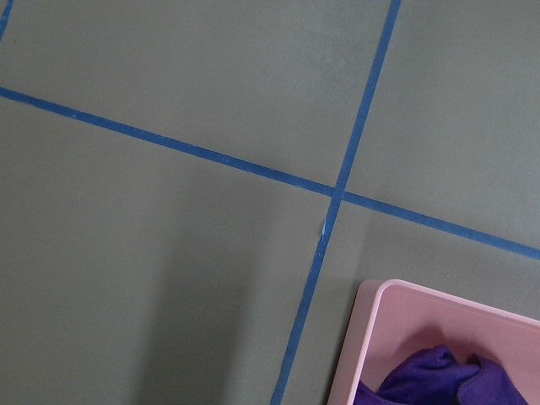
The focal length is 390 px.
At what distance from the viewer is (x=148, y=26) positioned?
1.389 feet

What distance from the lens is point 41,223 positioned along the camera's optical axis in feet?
1.326

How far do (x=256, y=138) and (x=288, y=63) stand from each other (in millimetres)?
88

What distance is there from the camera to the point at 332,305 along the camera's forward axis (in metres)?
0.392

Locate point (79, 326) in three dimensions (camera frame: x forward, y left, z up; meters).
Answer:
(0.394, 0.194, -0.127)

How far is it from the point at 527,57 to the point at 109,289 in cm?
50.0

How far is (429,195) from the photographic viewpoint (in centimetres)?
40.0

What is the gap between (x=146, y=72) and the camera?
41.9 cm

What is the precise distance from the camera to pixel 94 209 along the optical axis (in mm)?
405

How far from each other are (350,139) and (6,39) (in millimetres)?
391

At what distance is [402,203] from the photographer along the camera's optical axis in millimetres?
400

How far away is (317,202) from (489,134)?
193mm

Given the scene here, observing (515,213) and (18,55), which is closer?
(515,213)

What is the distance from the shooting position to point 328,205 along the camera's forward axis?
401 mm

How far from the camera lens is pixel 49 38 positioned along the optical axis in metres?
0.425

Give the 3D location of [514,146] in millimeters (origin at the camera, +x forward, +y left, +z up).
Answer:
(403, -252, 57)

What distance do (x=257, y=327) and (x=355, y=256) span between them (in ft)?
0.401

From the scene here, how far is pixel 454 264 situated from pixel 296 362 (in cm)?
18.6

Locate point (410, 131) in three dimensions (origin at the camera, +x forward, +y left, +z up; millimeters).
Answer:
(407, -145, 73)
